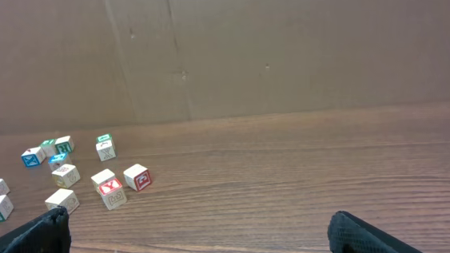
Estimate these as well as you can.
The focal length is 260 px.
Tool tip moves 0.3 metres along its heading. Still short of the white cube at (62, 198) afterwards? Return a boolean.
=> False
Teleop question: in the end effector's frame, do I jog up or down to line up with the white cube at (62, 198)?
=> Down
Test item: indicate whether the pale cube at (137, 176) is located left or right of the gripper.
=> Left
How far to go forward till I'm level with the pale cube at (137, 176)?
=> 0.271 metres
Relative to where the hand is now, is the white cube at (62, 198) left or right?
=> Left
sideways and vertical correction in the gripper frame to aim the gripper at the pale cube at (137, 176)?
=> Left 0.109 metres and down 0.170 metres
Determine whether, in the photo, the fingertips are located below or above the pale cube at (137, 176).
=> Below
